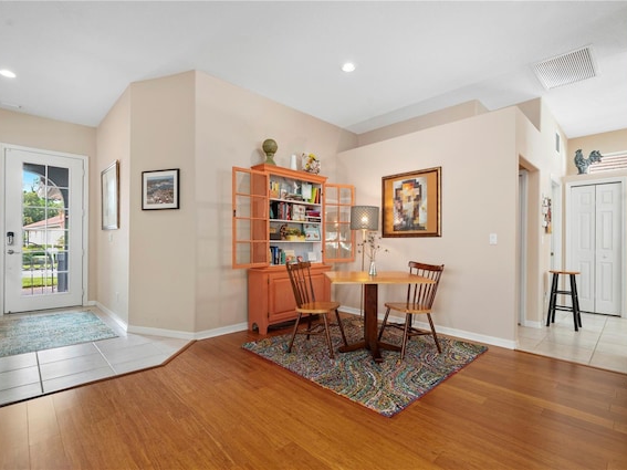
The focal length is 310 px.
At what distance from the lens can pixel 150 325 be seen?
3.77 m

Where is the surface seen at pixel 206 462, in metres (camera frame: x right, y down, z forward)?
(-0.55, 1.17, 1.62)

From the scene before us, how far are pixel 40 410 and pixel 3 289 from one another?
3.61m

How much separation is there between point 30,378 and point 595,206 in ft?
23.8

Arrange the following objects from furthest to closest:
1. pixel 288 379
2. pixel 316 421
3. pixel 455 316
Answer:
pixel 455 316 → pixel 288 379 → pixel 316 421

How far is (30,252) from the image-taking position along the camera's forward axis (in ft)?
15.7

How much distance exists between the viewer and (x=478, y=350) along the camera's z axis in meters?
3.15

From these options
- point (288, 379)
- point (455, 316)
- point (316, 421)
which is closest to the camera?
point (316, 421)

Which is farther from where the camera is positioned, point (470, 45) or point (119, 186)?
point (119, 186)

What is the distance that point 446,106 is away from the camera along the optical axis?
14.6 ft

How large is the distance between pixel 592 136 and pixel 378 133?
374 cm

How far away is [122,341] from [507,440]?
3.64 m

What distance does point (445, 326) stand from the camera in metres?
3.74

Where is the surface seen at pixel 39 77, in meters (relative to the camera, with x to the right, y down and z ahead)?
(-3.18, -1.82, 3.72)

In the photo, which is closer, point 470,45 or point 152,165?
point 470,45

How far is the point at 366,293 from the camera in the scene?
3.07 meters

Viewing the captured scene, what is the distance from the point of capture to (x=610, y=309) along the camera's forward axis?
4.64 meters

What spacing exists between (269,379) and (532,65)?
4.15 m

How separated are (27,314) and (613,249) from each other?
8.73 m

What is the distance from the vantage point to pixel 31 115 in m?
4.76

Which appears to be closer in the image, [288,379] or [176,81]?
[288,379]

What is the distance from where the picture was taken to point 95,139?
17.3ft

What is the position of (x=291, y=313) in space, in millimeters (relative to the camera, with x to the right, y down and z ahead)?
(-275, 995, 3978)
